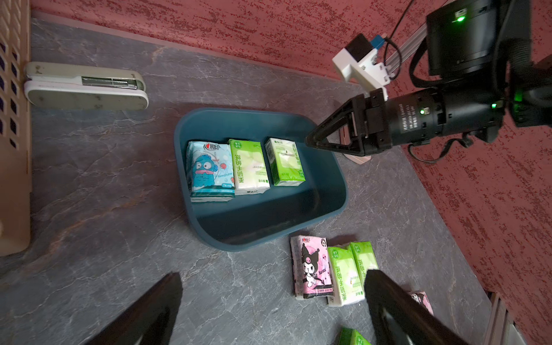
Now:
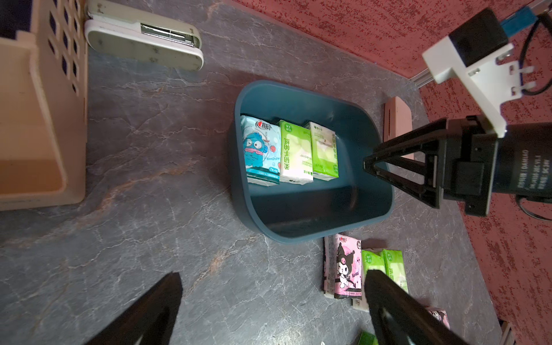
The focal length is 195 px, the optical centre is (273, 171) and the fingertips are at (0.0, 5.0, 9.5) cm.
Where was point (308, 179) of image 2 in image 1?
[265, 187]
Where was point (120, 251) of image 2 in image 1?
[71, 291]
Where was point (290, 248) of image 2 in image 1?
[256, 258]
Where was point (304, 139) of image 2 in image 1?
[254, 151]
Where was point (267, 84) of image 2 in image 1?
[207, 111]
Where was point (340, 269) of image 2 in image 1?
[306, 269]
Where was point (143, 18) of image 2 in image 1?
[84, 72]
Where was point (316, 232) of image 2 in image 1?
[271, 234]
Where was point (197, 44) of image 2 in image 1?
[140, 86]
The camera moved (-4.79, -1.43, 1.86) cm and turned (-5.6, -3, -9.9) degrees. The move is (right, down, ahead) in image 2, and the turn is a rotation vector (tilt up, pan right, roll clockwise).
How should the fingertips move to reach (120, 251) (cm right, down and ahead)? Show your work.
In image 1: (71, 291)
Lens distortion: small
Without the rotation = (71, 291) rotated by (5.6, 3, 9.9) degrees = (85, 229)
Shift in x = 85 − 120 = -35 px
Pixels from centre = 85 − 273 = -188 px
Depth = (focal length × move right − pixels from centre × move ahead) ÷ shift = (195 × (-4.79) − (-188) × 1.86) ÷ (-35) = (-934.05 − (-349.68)) ÷ (-35) = -584.37 ÷ (-35) = 16.7 cm
Right of the camera ≈ -13.2 cm
Down from the camera ≈ 6.5 cm
From the fingertips = (right, down, depth) − fingertips = (-13.2, 6.5, 16.7) − (0.0, 5.0, 9.5) = (-13.2, 1.5, 7.2) cm
If I closed now, would that point be between the fingertips? no
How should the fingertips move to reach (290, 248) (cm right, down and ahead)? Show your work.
In image 1: (256, 258)
Lens distortion: small
Without the rotation = (256, 258) rotated by (5.6, 3, 9.9) degrees = (254, 233)
Shift in x = 254 − 290 = -36 px
Pixels from centre = 254 − 273 = -19 px
Depth = (focal length × move right − pixels from centre × move ahead) ÷ shift = (195 × (-4.79) − (-19) × 1.86) ÷ (-36) = (-934.05 − (-35.34)) ÷ (-36) = -898.71 ÷ (-36) = 25.0 cm
Right of the camera ≈ 2.2 cm
Down from the camera ≈ 9.4 cm
From the fingertips = (right, down, depth) − fingertips = (2.2, 9.4, 25.0) − (0.0, 5.0, 9.5) = (2.2, 4.4, 15.5) cm
If I closed now, would that point be between the fingertips? no
